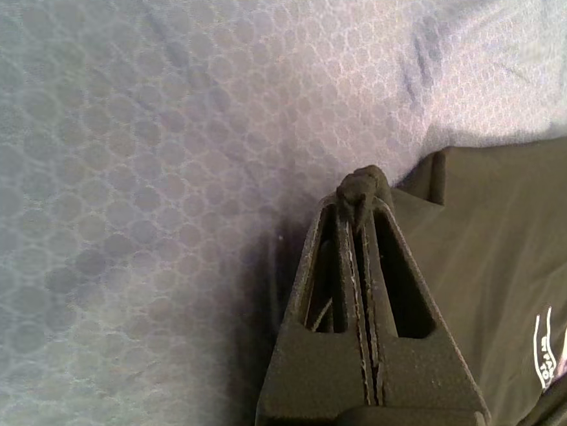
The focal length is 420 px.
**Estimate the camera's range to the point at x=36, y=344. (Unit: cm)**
11.3 centimeters

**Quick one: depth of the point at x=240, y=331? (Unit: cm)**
14.7 centimeters

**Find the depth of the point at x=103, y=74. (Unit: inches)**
4.3 inches

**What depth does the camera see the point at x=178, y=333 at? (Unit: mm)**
136 millimeters

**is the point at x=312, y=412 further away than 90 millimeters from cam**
No

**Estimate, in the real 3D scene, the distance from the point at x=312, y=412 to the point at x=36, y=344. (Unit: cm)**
8.1 centimeters

